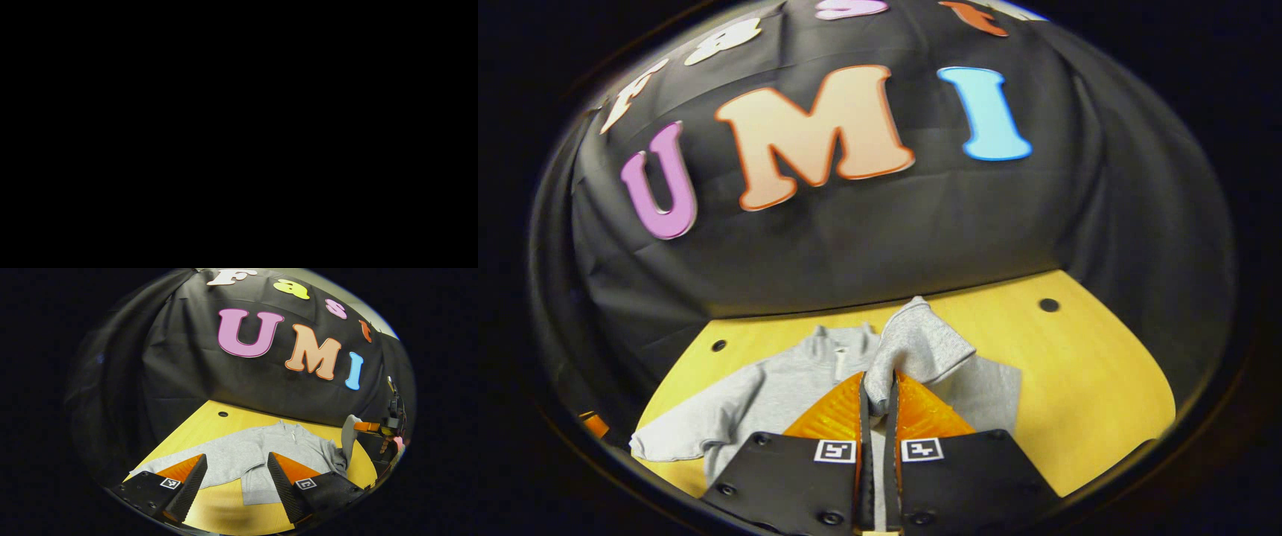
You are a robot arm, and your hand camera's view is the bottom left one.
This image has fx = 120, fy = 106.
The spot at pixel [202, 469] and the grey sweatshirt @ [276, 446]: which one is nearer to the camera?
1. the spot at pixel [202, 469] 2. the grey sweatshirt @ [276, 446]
1
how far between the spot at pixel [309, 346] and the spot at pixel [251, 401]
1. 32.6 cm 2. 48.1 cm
2
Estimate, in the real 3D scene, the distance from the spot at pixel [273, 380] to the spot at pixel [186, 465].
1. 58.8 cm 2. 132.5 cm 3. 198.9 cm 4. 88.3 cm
1
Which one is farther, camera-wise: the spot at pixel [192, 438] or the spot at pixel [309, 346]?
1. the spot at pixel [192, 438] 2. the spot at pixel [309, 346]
2
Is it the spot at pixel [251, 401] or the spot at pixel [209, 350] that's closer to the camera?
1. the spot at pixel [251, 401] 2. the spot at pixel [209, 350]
2
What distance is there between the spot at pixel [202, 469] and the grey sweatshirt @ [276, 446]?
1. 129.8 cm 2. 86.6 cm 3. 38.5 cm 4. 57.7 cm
3
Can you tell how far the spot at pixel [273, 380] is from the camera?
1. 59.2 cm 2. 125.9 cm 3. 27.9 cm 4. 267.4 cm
1
